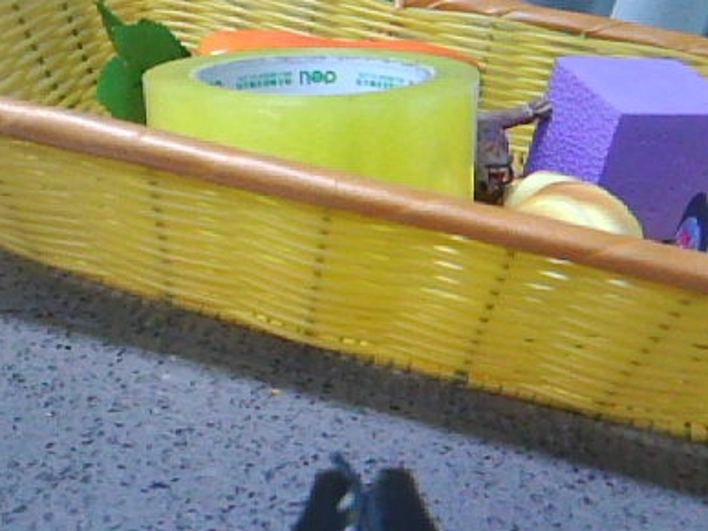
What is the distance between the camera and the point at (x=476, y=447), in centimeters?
About 24cm
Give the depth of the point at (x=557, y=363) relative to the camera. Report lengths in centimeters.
About 24cm
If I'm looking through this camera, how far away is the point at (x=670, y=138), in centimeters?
About 35cm
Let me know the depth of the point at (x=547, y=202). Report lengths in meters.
About 0.29m
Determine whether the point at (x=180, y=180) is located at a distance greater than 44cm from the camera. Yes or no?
No
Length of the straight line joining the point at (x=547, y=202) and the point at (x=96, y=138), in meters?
About 0.15m
